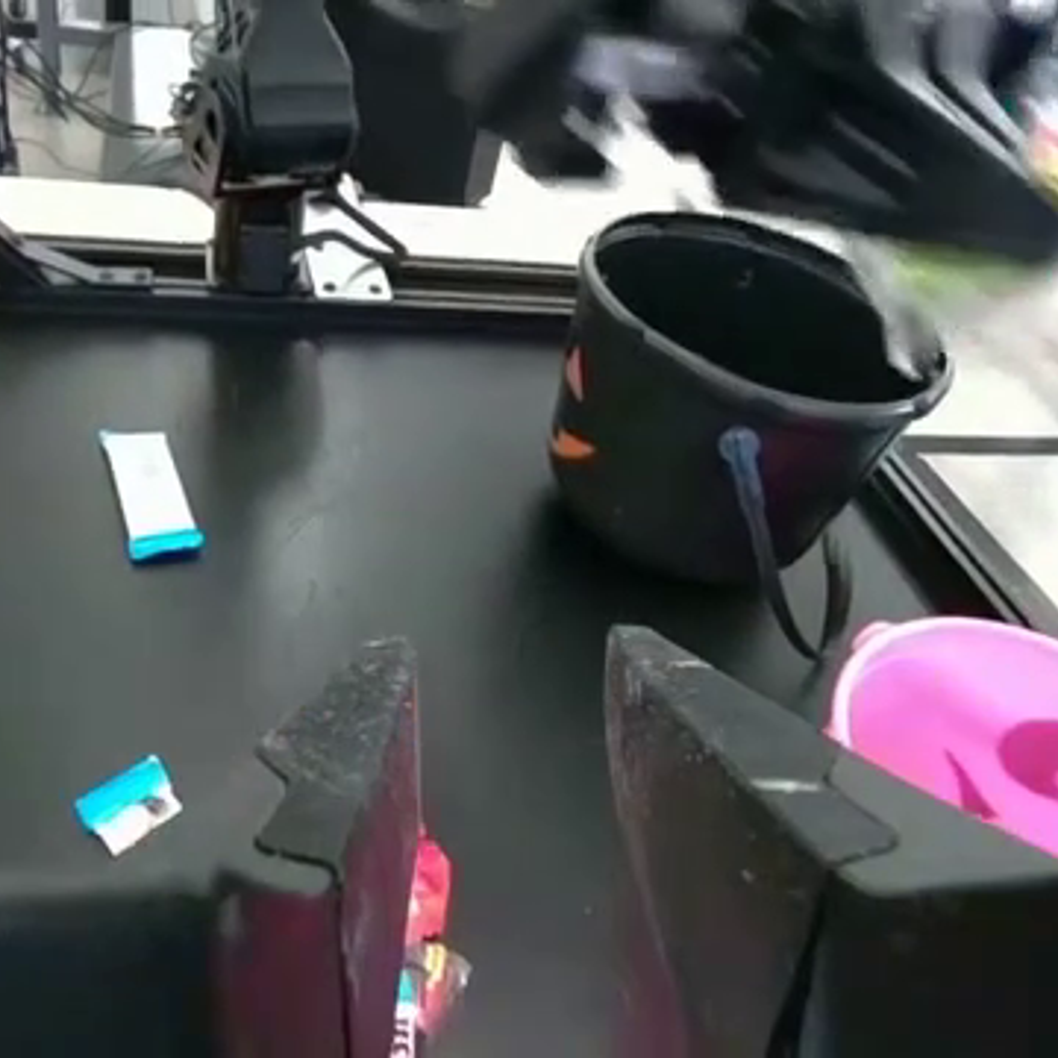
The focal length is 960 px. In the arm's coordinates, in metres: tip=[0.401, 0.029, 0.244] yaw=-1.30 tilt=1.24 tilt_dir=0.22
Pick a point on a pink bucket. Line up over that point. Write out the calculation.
Pink bucket: at (983, 709)
Spot straight below the gripper: below the image
Gap right in the image ~ 0.221 m
Gap up in the image ~ 0.154 m
Image right, in the arm's axes = (cos(yaw), sin(yaw)) = (cos(-1.30), sin(-1.30)) = (0.267, -0.964)
Image up, in the arm's axes = (-sin(yaw), cos(yaw)) = (0.964, 0.267)
Move = gap right * image right + gap up * image up = 0.221 * (0.267, -0.964) + 0.154 * (0.964, 0.267) = (0.207, -0.172) m
Target = tip + move = (0.401, 0.029) + (0.207, -0.172) = (0.608, -0.143) m
Length of the move = sqrt(0.207**2 + (-0.172)**2) = 0.269 m
Lined up before the move (within 0.02 m)? 0.269 >= 0.02, so no
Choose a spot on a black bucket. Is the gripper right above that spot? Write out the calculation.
Black bucket: at (733, 412)
Spot straight below the gripper: below the image
Gap right in the image ~ 0.137 m
Gap up in the image ~ 0.260 m
Image right, in the arm's axes = (cos(yaw), sin(yaw)) = (cos(-1.30), sin(-1.30)) = (0.267, -0.964)
Image up, in the arm's axes = (-sin(yaw), cos(yaw)) = (0.964, 0.267)
Move = gap right * image right + gap up * image up = 0.137 * (0.267, -0.964) + 0.260 * (0.964, 0.267) = (0.287, -0.063) m
Target = tip + move = (0.401, 0.029) + (0.287, -0.063) = (0.688, -0.034) m
Length of the move = sqrt(0.287**2 + (-0.063)**2) = 0.294 m
Lined up (within 0.02 m)? 0.294 >= 0.02, so no
